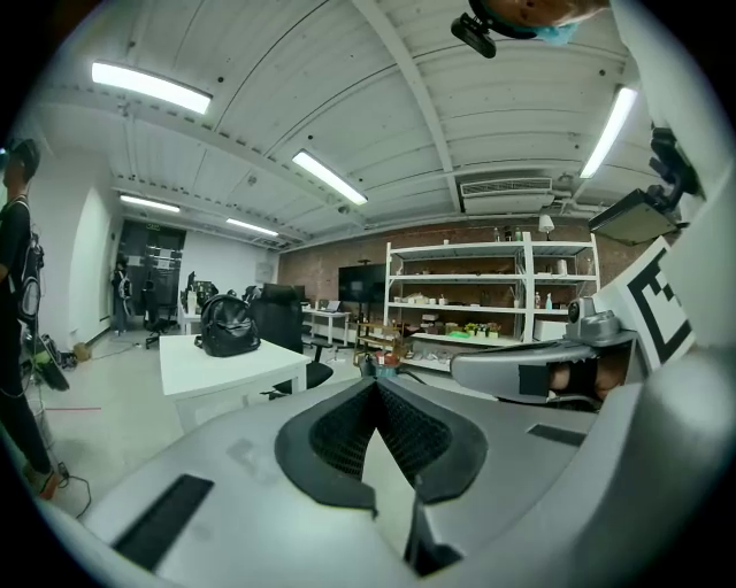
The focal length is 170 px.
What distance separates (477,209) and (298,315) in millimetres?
2930

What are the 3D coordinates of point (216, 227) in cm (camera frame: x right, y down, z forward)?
(-409.6, -174.3, 354.3)

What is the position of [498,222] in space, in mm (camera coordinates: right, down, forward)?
(2139, -1211, 2443)

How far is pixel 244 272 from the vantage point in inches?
176.98

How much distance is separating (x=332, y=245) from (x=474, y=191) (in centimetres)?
337.3

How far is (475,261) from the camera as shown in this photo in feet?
8.514

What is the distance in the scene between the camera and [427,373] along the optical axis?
7.449 ft

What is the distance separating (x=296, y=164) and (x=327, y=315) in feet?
8.511

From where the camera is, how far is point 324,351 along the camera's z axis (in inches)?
125.09

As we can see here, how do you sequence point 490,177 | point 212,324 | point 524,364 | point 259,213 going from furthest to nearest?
point 259,213 > point 490,177 > point 212,324 > point 524,364

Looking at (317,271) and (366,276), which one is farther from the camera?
(317,271)

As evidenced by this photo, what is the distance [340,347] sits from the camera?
333.7 centimetres

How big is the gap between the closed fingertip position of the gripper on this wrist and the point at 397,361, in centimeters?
196.0

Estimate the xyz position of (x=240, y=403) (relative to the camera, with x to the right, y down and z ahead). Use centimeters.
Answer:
(-117.1, 98.9, 118.6)

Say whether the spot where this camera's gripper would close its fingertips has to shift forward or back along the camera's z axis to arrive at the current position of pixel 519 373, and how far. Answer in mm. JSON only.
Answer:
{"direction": "back", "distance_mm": 21}

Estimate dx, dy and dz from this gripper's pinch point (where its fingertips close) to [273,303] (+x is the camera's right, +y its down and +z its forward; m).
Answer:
(-0.890, 0.038, 1.325)

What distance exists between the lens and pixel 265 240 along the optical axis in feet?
15.593

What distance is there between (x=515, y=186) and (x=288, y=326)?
10.637 ft

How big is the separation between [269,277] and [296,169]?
13.427 ft

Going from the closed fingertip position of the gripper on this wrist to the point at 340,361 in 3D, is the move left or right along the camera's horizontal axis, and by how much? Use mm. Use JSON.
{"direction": "left", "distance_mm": 522}

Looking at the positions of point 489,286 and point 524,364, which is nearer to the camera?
point 524,364

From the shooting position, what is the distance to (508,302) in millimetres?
2304

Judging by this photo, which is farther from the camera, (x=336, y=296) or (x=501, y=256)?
(x=336, y=296)

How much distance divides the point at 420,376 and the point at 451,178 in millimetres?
2685

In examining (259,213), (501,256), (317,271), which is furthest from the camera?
(317,271)

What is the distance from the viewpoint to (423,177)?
2099 millimetres

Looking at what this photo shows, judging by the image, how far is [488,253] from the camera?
7.536 ft
